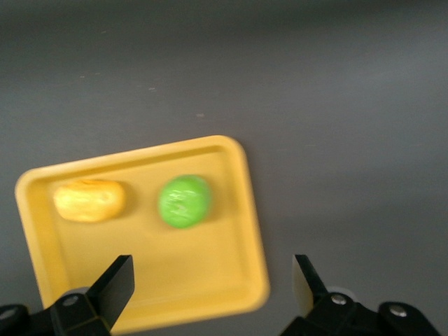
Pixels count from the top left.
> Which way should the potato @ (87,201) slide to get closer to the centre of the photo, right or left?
Right
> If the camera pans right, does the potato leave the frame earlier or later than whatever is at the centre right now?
Earlier
